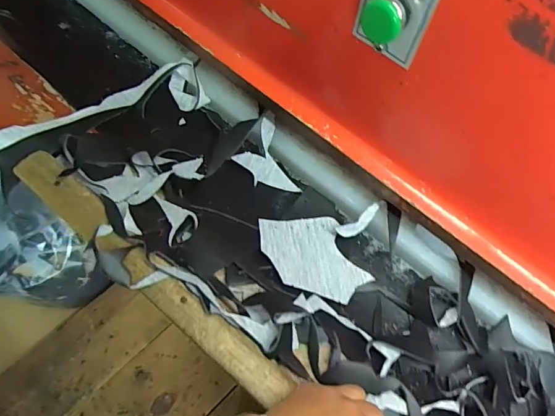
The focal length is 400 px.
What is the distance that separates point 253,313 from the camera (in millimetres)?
416

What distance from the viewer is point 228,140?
0.53 metres

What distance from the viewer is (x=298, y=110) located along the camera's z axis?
46.7 centimetres

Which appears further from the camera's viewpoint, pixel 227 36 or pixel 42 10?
pixel 42 10

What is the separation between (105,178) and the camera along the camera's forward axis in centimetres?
48.3

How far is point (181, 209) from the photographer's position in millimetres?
465

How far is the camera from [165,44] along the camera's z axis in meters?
0.58

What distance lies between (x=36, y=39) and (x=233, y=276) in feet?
1.65

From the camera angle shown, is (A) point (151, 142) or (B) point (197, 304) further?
(A) point (151, 142)

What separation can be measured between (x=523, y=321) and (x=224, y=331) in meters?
0.32

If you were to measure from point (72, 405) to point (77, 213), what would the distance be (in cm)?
94.0

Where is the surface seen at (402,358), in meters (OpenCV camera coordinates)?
(0.135, 0.162, 0.427)

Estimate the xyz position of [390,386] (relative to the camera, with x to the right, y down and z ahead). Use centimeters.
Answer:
(11.3, 17.7, 39.3)

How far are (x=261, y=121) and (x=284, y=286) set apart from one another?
0.22 meters

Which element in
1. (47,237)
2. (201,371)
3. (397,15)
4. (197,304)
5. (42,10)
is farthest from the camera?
(201,371)

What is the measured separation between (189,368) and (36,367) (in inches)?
16.18

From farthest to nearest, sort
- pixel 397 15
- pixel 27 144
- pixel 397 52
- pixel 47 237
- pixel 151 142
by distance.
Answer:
pixel 47 237 → pixel 151 142 → pixel 27 144 → pixel 397 52 → pixel 397 15

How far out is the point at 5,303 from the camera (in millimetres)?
1163

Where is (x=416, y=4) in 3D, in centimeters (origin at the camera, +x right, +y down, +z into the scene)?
(10.5, -15.4, 29.4)

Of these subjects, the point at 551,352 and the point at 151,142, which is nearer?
the point at 551,352

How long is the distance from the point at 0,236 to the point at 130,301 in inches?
17.11

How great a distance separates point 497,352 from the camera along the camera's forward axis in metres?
0.41

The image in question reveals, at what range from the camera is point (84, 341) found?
1190 mm
